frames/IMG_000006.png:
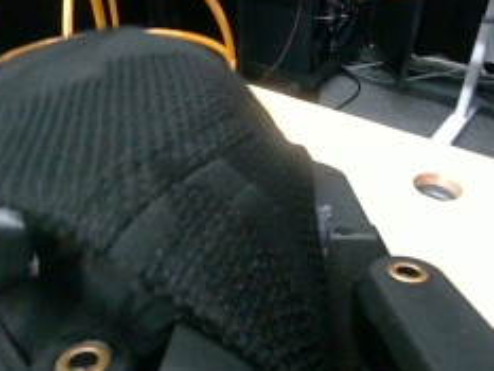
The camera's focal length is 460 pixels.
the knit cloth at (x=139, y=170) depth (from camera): 7.0 centimetres.
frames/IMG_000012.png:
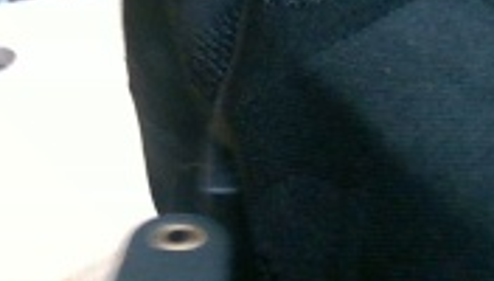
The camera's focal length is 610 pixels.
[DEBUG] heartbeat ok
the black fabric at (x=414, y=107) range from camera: 6.4 centimetres.
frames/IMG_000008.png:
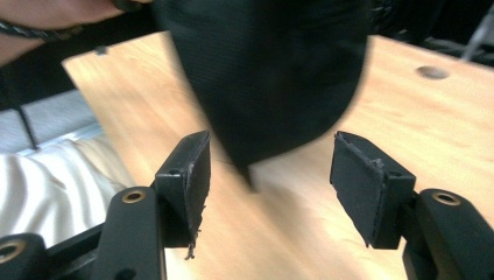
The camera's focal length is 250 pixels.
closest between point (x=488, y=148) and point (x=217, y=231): Point (x=217, y=231).
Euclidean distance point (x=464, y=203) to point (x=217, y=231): 22.0 centimetres.
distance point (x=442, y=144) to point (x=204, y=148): 36.4 centimetres.
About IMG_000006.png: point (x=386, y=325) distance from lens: 6.6 centimetres.
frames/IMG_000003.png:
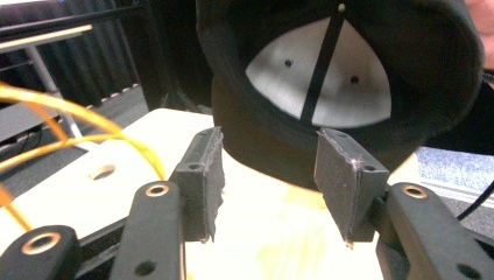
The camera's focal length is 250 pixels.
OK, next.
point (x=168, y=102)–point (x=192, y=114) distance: 101.3 centimetres.
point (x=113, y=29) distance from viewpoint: 224.1 centimetres.
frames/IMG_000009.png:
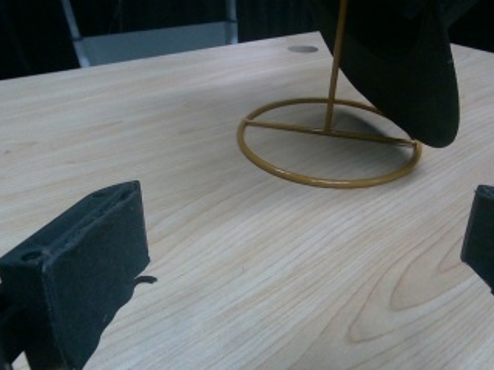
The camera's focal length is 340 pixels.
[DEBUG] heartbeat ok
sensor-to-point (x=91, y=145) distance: 29.5 centimetres.
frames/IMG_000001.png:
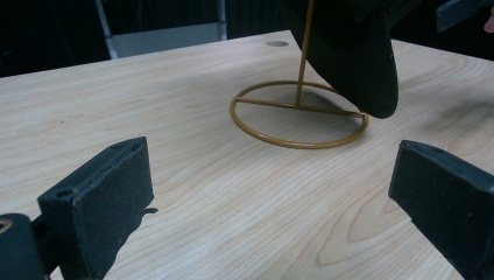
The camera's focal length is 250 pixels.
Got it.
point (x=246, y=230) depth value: 16.8 centimetres.
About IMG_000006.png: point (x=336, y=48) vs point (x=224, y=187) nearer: Point (x=224, y=187).
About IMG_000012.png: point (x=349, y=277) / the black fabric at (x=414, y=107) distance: 2.0 centimetres.
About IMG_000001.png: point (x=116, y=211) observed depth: 7.2 centimetres.
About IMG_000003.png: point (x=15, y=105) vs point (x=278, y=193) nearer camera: Point (x=278, y=193).
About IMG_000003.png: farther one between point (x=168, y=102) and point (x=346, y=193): Point (x=168, y=102).
